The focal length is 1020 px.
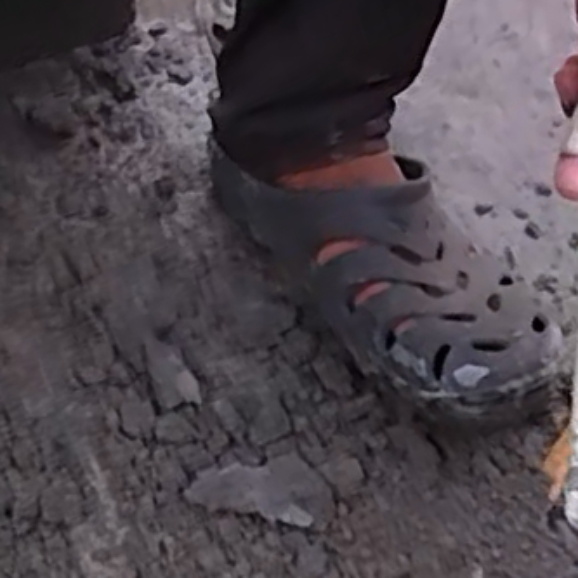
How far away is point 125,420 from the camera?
23.63 inches

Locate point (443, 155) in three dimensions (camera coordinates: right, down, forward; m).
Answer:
(0.107, -0.094, 0.729)

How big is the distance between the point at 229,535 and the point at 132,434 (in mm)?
82

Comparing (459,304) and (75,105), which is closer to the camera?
(459,304)

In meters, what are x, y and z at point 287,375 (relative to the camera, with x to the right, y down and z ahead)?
(-0.002, 0.053, 0.629)

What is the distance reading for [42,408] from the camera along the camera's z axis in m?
0.604

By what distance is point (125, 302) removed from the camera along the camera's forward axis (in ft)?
2.119

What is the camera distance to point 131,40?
74.8 centimetres

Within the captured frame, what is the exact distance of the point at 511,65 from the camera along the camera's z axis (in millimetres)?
757

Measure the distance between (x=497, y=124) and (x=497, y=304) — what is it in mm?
209

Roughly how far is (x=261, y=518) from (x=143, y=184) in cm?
24.7

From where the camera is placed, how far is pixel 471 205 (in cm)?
71.0

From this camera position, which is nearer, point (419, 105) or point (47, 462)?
point (47, 462)

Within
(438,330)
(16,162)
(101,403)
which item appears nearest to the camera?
(438,330)

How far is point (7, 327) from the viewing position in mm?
629

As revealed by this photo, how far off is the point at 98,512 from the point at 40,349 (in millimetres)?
110

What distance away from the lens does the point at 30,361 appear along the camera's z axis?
619 millimetres

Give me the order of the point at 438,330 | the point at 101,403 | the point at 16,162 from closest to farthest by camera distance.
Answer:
the point at 438,330, the point at 101,403, the point at 16,162

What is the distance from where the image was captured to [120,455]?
0.591 meters

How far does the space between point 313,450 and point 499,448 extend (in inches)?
4.21

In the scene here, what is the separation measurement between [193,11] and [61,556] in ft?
1.383

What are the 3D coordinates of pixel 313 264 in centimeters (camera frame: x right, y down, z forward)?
(1.3, -1.4, 60.4)
